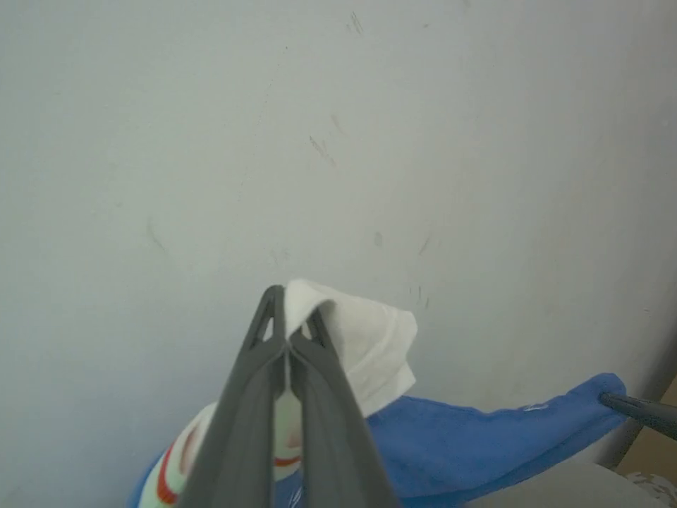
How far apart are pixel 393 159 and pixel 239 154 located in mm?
148

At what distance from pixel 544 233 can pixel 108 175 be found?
1.678ft

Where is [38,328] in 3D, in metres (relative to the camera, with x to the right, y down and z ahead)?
(-0.224, 0.055, 0.229)

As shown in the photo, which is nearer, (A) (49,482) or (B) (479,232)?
(A) (49,482)

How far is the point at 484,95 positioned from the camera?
0.368m

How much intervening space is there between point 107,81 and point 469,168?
34.1cm

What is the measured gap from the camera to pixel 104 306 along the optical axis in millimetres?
249

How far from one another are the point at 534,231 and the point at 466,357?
0.626ft

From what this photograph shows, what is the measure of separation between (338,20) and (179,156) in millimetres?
163

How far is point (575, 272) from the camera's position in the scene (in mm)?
566

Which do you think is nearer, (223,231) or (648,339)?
(223,231)

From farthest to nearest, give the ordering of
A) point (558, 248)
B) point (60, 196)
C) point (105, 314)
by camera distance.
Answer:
point (558, 248) > point (105, 314) > point (60, 196)

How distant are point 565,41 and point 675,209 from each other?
47.7 cm

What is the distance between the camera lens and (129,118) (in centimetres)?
22.5

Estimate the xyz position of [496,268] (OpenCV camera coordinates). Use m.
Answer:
(0.202, 0.019, 0.467)

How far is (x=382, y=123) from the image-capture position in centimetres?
32.3

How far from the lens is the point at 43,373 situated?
239 mm

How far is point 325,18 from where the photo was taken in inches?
10.62

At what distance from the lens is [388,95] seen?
316 millimetres

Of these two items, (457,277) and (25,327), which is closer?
(25,327)

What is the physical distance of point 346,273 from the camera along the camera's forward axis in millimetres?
353

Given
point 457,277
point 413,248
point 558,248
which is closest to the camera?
point 413,248

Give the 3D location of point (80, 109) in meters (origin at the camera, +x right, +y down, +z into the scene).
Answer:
(-0.168, -0.096, 0.210)
